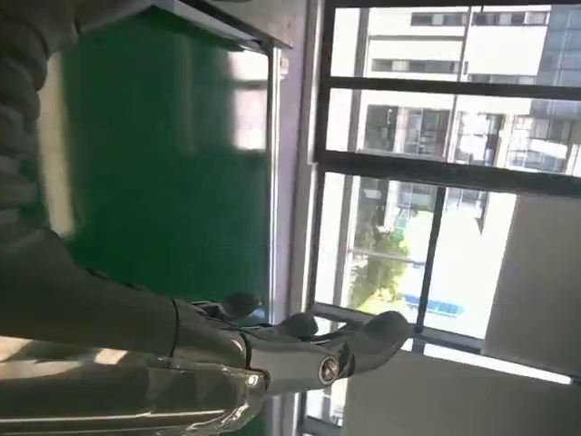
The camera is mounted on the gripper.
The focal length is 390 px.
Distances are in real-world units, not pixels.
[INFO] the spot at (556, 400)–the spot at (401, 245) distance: 1.3 m
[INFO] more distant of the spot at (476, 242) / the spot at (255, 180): The spot at (476, 242)
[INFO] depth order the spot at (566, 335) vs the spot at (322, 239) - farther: The spot at (322, 239)
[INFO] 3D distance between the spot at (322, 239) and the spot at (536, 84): 1.8 m
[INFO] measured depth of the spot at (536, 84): 2.4 m
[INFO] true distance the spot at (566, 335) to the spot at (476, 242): 0.8 m
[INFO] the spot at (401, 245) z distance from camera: 2.9 m
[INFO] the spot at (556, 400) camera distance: 2.3 m
